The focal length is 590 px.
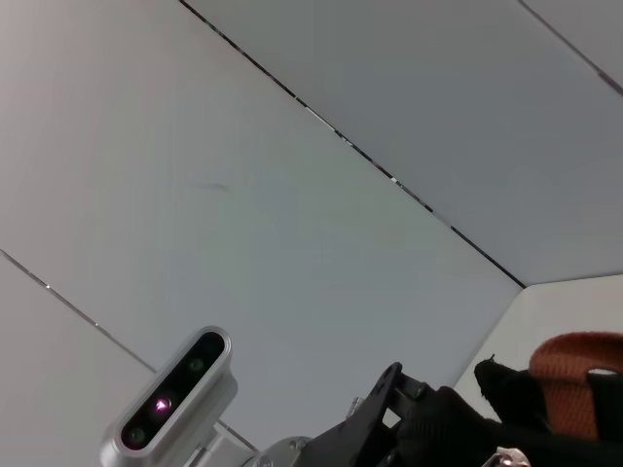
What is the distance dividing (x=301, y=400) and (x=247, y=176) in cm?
31.0

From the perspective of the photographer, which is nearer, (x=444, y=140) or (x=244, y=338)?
(x=444, y=140)

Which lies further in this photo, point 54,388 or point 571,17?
point 54,388

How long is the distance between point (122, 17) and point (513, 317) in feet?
2.180

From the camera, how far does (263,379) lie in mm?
781

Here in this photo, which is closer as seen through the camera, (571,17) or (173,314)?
(571,17)

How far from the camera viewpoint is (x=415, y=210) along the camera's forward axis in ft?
2.754

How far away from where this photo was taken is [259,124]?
2.679 ft

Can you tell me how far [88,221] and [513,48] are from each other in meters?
0.552

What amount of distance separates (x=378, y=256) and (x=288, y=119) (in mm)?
229

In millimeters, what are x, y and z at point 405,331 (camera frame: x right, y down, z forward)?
(122, 134, 818)

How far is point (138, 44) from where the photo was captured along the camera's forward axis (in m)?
0.799

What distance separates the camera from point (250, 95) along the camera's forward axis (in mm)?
818

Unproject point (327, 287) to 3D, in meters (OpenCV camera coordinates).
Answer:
(0.013, 0.072, 0.808)

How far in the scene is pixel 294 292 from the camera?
0.800 meters

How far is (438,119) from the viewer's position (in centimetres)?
63.9

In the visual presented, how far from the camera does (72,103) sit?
0.778 metres

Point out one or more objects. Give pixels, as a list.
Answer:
- orange handle [580,376]
